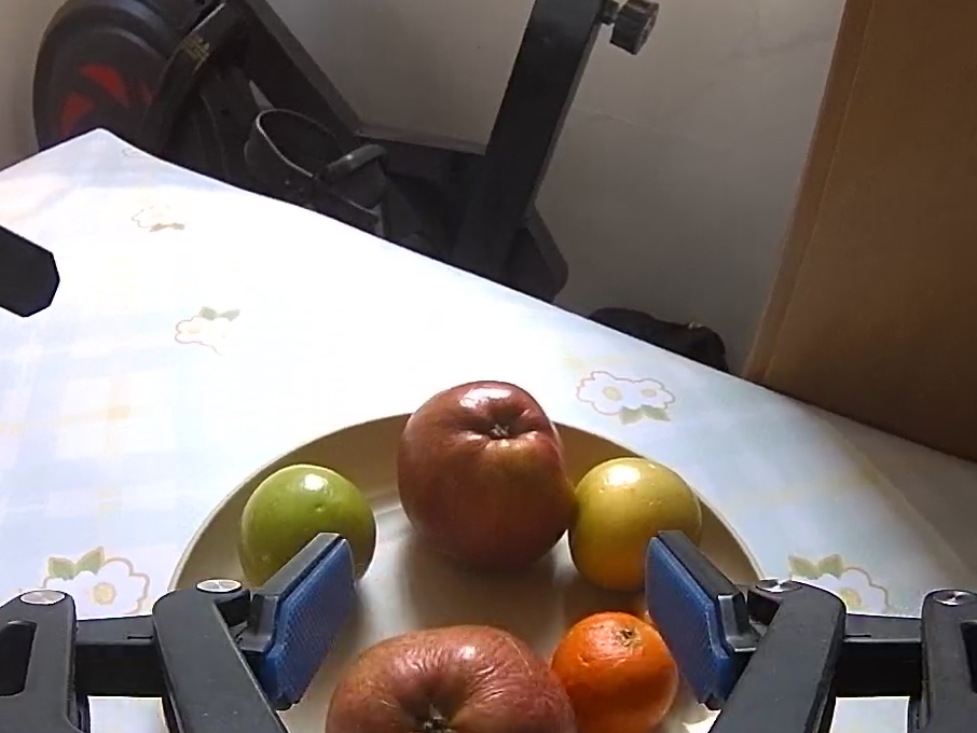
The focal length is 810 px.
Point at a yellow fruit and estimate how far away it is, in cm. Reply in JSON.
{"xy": [630, 498], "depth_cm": 25.7}
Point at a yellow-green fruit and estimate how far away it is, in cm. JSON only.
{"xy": [300, 502], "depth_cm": 24.2}
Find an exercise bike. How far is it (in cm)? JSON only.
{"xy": [174, 55], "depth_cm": 83.9}
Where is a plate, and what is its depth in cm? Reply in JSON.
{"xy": [408, 591], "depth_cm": 27.0}
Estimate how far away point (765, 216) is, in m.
0.981
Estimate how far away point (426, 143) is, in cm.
83.4
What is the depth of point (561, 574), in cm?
28.1
